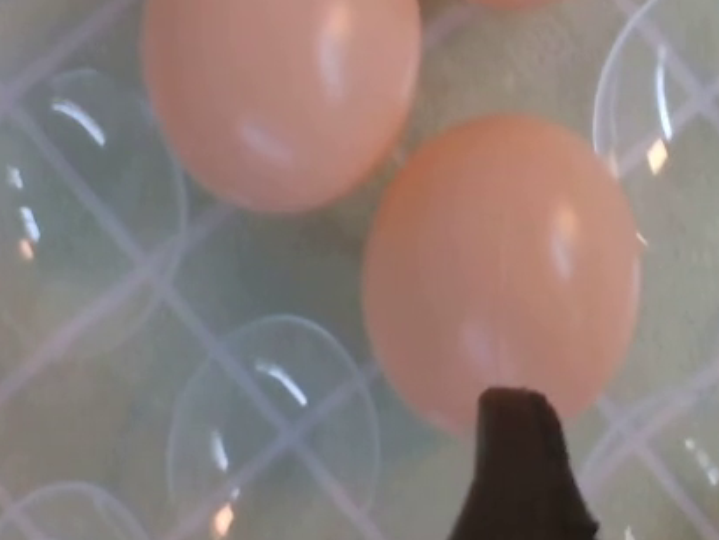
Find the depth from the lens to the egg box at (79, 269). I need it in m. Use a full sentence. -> The estimated depth of the egg box at (79, 269) from the camera is 0.197 metres.
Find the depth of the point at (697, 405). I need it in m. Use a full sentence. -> The estimated depth of the point at (697, 405) from the camera is 0.193 metres.
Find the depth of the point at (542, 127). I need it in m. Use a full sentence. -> The estimated depth of the point at (542, 127) from the camera is 0.165 metres.
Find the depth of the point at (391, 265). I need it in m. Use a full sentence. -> The estimated depth of the point at (391, 265) from the camera is 0.162 metres.
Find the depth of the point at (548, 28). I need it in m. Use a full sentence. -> The estimated depth of the point at (548, 28) from the camera is 0.190 metres.
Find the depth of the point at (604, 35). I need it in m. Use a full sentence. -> The estimated depth of the point at (604, 35) from the camera is 0.190 metres.
